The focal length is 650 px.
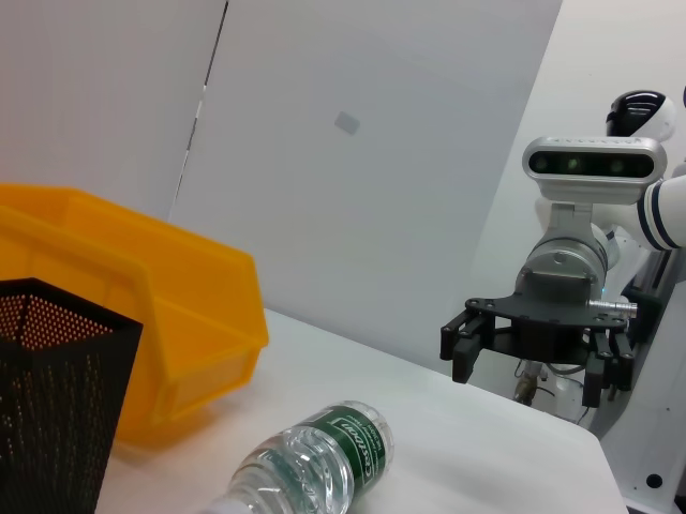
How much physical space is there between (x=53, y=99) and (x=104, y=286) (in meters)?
0.284

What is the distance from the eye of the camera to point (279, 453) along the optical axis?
354 mm

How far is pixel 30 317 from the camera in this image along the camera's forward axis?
33.9 cm

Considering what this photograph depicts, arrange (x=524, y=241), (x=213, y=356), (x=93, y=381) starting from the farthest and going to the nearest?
1. (x=524, y=241)
2. (x=213, y=356)
3. (x=93, y=381)

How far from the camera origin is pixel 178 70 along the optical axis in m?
0.784

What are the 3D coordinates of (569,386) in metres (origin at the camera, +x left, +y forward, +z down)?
(-0.632, 1.779, 0.343)

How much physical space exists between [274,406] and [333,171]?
1.192ft

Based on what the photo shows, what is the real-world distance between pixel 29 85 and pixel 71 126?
7.3 centimetres

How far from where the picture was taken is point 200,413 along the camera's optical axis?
19.63 inches

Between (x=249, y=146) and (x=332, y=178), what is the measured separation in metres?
0.118

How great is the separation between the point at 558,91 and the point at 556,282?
6.810 feet

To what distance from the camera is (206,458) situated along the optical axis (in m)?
0.436

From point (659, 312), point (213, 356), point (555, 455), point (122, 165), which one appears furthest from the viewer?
point (659, 312)

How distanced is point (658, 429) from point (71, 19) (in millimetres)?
1749

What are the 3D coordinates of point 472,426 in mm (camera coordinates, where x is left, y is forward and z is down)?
(-135, 649, 166)

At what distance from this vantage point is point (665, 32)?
2.270m

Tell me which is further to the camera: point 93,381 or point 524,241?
point 524,241

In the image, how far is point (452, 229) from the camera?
2.639ft

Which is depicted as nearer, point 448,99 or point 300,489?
point 300,489

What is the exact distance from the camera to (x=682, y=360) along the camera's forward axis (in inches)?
68.77

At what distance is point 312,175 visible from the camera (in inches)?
32.74

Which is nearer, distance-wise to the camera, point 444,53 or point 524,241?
point 444,53

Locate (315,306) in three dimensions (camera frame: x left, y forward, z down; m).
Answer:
(0.026, 0.844, 0.061)
